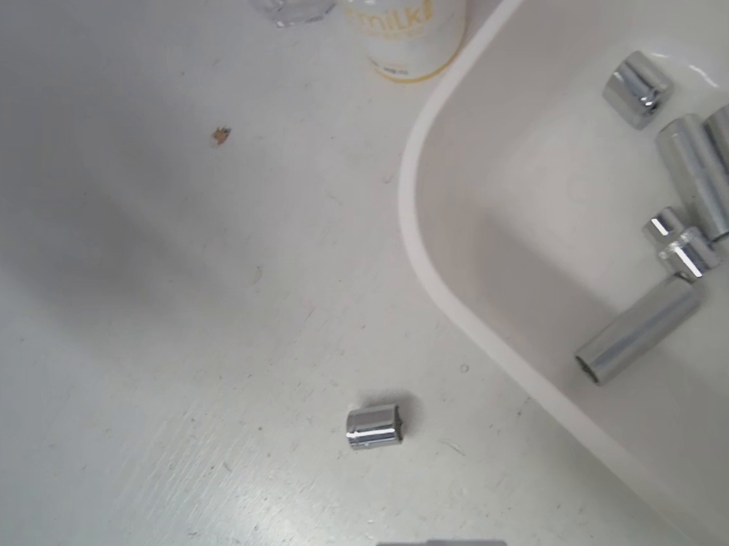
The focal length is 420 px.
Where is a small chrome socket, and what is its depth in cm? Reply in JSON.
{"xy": [639, 88], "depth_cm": 18.3}
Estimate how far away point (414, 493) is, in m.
0.18
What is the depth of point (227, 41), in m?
0.23
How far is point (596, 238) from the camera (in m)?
0.18
